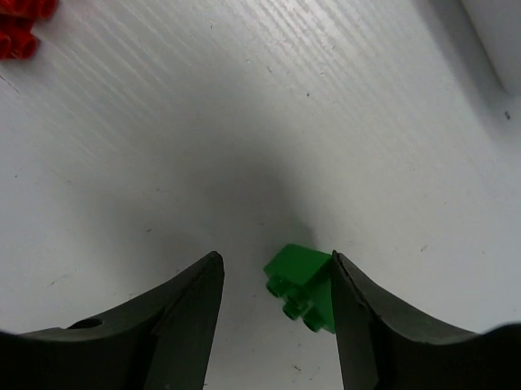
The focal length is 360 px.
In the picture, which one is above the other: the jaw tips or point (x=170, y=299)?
the jaw tips
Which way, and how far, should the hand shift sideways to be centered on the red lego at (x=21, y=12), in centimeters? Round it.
left 8 cm
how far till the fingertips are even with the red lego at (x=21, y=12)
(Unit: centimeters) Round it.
4 cm
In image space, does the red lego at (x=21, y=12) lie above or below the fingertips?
above
